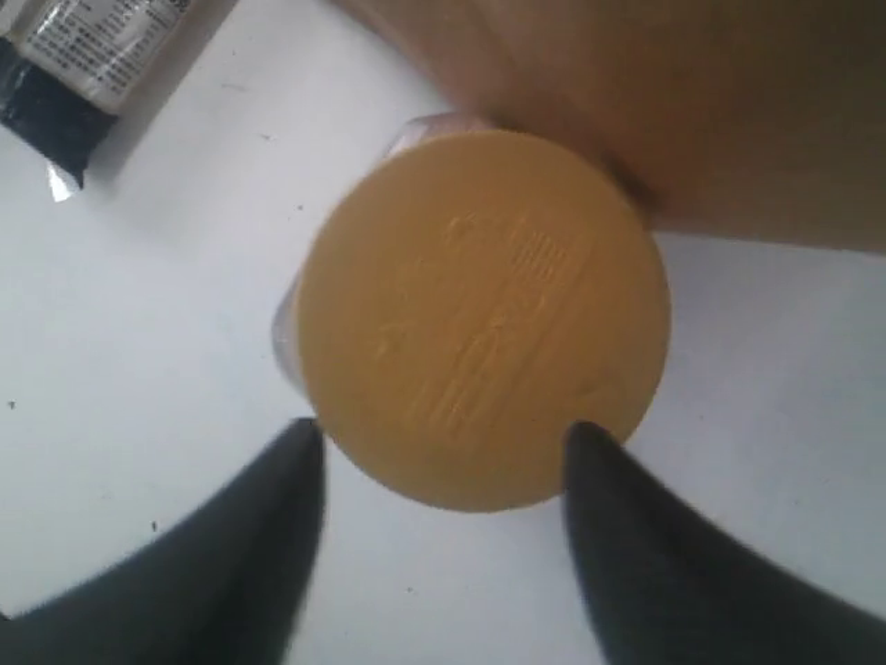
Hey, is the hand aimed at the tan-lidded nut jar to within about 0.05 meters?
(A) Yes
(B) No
A
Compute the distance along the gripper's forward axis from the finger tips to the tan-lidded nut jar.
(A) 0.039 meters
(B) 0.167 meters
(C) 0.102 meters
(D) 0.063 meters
A
